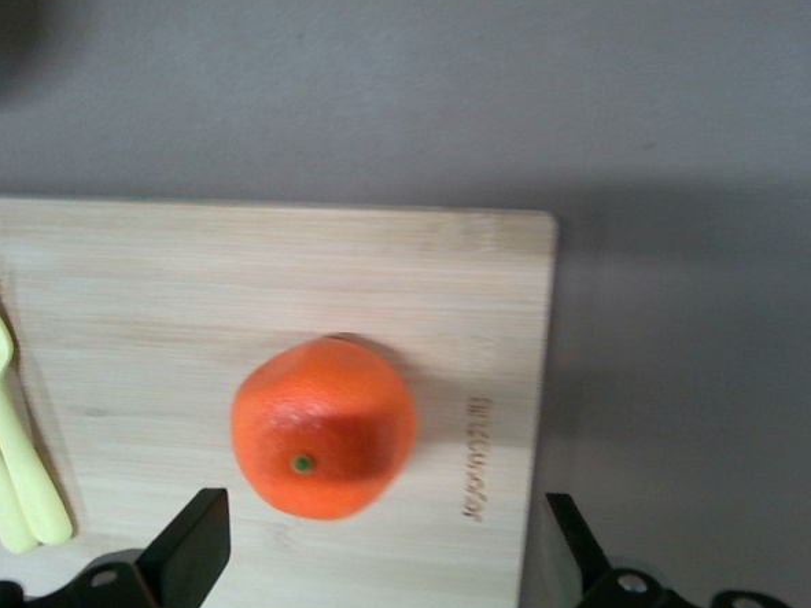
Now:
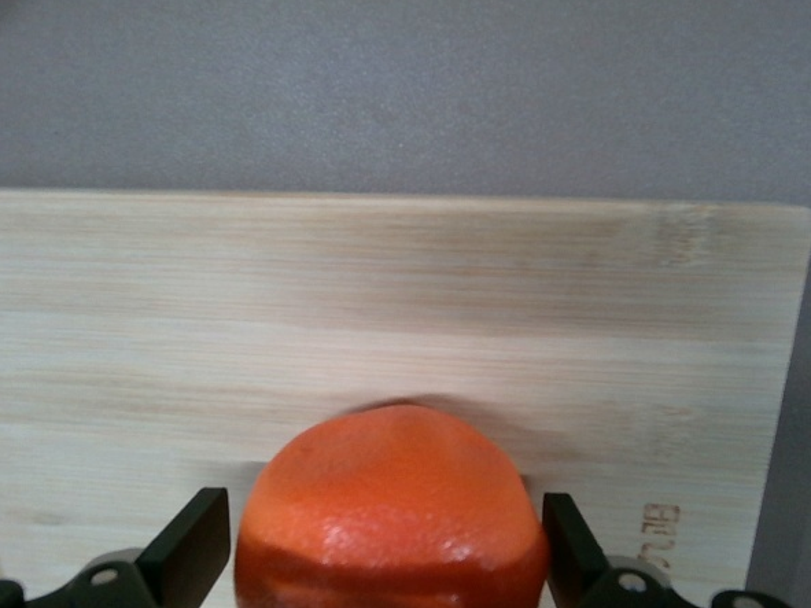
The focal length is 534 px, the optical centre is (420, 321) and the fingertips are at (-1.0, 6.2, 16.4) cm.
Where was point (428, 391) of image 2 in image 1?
[335, 327]
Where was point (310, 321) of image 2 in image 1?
[259, 284]
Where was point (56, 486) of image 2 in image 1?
[100, 391]
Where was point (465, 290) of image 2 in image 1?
[352, 265]
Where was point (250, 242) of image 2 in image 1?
[219, 234]
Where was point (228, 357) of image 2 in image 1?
[208, 306]
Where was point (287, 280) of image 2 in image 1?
[243, 258]
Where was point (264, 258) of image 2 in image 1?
[228, 244]
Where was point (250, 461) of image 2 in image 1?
[225, 372]
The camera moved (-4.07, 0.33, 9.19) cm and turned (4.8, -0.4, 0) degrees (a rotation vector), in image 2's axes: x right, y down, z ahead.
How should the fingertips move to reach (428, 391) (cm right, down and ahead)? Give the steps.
In image 1: (335, 327)
Lens distortion: small
Without the rotation = (335, 327) rotated by (-4.8, 0.4, 0) degrees = (338, 372)
Disparity in x = 338 − 428 = -90 px
Pixels from centre = 338 − 420 = -82 px
Depth = (focal length × move right − pixels from centre × move ahead) / disparity = (534 × (-4.07) − (-82) × 9.19) / (-90) = (-2173.38 − (-753.58)) / (-90) = -1419.8 / (-90) = 15.8 cm
Right of the camera = (x − centre x) × depth / focal length = (428 − 420) × 15.8 / 534 = 0.2 cm
Down from the camera = (y − centre y) × depth / focal length = (391 − 321) × 15.8 / 534 = 2.1 cm
Offset = (right, down, depth) − fingertips = (0.2, 2.1, 15.8) − (-1.0, 6.2, 16.4) = (1.2, -4.1, -0.6) cm
Would the fingertips close on that exact spot? no
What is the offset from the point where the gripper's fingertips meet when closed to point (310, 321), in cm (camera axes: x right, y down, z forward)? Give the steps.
In image 1: (259, 284)
Lens distortion: small
Without the rotation = (259, 284) rotated by (-4.8, 0.4, 0) degrees = (263, 329)
Disparity in x = 263 − 310 = -47 px
Pixels from centre = 263 − 420 = -157 px
Depth = (focal length × move right − pixels from centre × move ahead) / disparity = (534 × (-4.07) − (-157) × 9.19) / (-47) = (-2173.38 − (-1442.83)) / (-47) = -730.55 / (-47) = 15.5 cm
Right of the camera = (x − centre x) × depth / focal length = (310 − 420) × 15.5 / 534 = -3.2 cm
Down from the camera = (y − centre y) × depth / focal length = (321 − 321) × 15.5 / 534 = 0.0 cm
Offset = (right, down, depth) − fingertips = (-3.2, 0.0, 15.5) − (-1.0, 6.2, 16.4) = (-2.2, -6.2, -0.9) cm
Would the fingertips close on that exact spot? no
